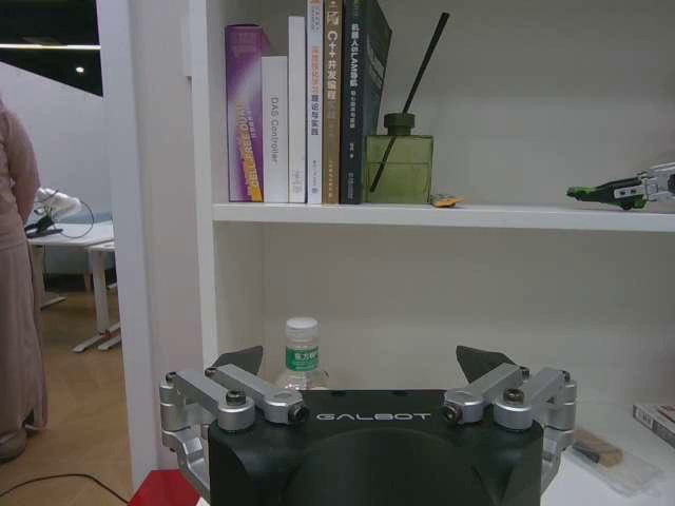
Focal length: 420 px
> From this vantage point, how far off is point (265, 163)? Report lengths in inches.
19.8
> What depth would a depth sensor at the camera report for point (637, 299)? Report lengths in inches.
27.4
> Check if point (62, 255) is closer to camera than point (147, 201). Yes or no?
No.
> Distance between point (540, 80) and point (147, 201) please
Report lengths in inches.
26.4
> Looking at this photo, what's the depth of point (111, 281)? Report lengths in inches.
150.5
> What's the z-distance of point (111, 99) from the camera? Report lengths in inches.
26.7
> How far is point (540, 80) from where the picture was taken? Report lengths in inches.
25.2
